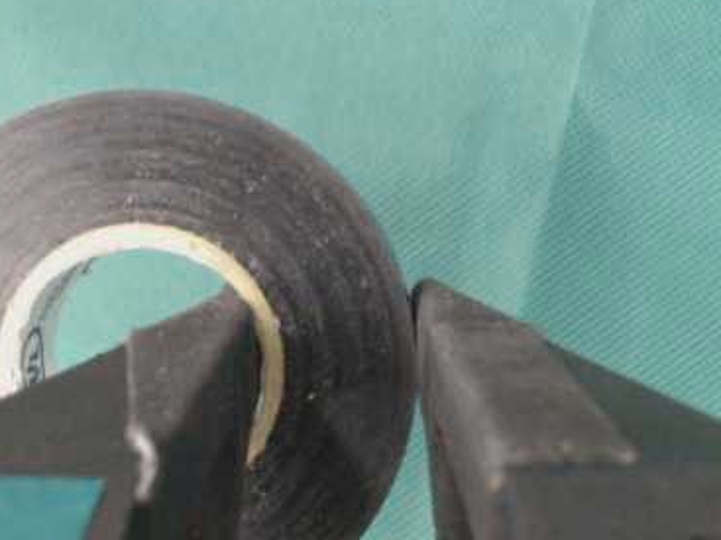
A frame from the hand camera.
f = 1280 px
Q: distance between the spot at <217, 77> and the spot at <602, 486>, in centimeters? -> 16.5cm
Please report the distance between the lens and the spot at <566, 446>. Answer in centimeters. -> 9.6cm
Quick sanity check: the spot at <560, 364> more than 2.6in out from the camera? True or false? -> true
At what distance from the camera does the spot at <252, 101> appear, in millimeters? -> 238mm
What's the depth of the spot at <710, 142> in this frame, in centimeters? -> 23.6cm
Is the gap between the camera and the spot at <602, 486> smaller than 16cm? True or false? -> true
